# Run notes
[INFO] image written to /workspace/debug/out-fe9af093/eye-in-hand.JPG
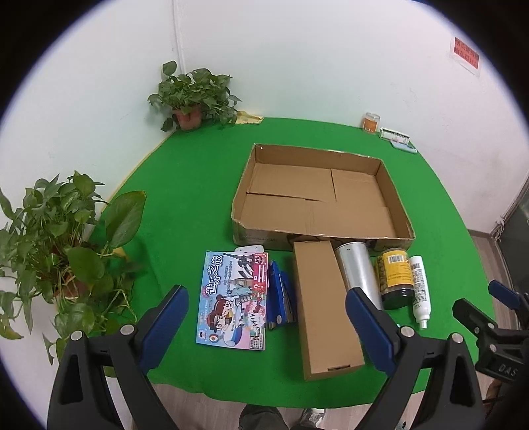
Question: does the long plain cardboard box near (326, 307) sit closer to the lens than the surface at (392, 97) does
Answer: yes

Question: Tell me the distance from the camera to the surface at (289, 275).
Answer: 0.420 meters

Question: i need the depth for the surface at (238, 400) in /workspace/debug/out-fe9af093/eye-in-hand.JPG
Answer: 0.266 meters

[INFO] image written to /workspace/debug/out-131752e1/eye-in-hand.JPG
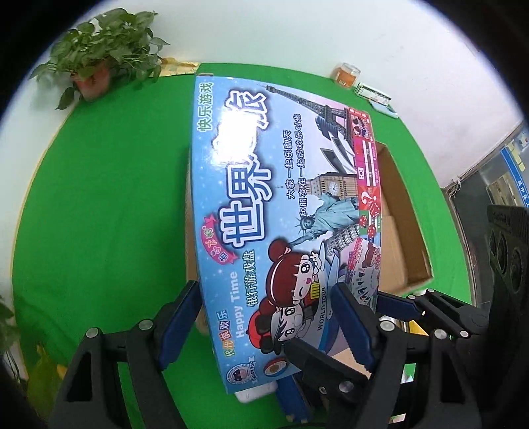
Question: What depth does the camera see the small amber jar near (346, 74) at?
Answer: 0.615 meters

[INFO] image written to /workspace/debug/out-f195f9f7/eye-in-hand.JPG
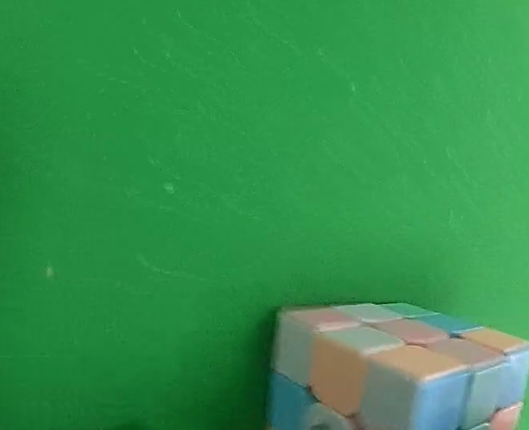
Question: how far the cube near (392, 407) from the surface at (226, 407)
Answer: 0.061 meters

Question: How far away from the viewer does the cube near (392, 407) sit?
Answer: 0.104 meters

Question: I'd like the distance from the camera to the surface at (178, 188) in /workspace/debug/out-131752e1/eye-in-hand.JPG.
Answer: 0.295 meters

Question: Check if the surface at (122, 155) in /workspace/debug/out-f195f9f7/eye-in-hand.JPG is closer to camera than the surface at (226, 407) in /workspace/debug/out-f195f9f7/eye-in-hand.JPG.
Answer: yes

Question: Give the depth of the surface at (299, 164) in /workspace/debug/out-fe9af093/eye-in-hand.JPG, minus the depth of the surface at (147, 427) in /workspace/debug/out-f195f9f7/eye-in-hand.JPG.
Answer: 0.524 meters

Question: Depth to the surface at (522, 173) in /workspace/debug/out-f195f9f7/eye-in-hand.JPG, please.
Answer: 0.214 meters

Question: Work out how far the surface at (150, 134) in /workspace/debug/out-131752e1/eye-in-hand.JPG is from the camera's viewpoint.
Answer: 0.325 meters

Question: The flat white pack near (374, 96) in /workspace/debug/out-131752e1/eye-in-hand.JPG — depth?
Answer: 0.680 meters

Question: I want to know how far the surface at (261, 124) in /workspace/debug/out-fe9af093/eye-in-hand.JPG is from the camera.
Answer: 0.948 meters

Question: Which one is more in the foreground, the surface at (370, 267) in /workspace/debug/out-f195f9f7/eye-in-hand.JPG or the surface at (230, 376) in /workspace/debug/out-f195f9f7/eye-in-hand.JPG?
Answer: the surface at (230, 376) in /workspace/debug/out-f195f9f7/eye-in-hand.JPG

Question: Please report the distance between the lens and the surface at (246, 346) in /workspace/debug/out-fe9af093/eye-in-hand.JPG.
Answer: 0.316 meters

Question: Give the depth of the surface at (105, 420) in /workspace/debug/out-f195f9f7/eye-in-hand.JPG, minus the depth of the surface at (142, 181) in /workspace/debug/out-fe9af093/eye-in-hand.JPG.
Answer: -0.537 meters

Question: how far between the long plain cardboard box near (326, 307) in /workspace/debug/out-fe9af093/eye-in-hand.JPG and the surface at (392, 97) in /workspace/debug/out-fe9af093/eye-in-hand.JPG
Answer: 1.103 meters

